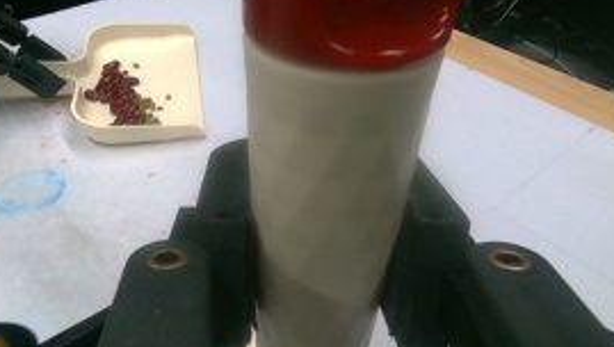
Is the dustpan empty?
No, there are small bean-like pieces in it.
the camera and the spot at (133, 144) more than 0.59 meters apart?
no
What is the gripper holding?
It is holding a whitish cylindrical object with a red top.
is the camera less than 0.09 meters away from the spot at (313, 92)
yes
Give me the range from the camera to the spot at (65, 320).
around 0.265 meters
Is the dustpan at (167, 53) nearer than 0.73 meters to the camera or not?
yes
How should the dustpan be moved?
Keep it level to avoid spilling.
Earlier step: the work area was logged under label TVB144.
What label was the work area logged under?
The work area was logged under label TVB144.
